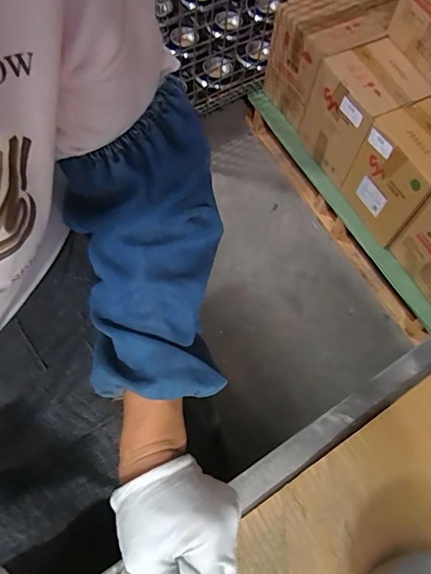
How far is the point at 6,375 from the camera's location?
358 mm

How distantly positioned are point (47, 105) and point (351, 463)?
359 mm

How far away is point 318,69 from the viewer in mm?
1100

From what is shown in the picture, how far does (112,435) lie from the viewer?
0.429m

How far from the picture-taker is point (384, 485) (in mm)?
372

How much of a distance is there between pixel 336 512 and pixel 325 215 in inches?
41.15

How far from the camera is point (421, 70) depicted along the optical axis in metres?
1.050

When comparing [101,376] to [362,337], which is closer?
[101,376]

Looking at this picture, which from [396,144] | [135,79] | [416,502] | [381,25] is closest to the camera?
[135,79]

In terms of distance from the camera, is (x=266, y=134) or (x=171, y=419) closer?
(x=171, y=419)

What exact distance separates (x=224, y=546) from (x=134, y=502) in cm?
6.4

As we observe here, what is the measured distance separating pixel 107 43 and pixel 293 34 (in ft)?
3.671

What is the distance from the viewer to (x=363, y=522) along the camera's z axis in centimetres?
36.0

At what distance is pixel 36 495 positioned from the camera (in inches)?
16.60

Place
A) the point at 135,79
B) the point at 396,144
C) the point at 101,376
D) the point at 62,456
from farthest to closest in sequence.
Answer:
the point at 396,144 → the point at 62,456 → the point at 101,376 → the point at 135,79

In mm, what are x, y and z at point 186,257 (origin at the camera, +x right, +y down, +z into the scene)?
(-22, -23, 343)

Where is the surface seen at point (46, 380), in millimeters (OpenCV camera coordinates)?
(-153, 85, 400)

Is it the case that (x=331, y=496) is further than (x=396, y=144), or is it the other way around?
(x=396, y=144)

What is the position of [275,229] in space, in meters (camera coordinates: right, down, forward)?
(0.184, -0.176, 1.326)

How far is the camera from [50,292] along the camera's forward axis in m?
0.380

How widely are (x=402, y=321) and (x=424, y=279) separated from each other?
0.485 feet

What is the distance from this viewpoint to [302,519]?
36.1cm

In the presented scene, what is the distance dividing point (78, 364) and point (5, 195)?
21.5cm
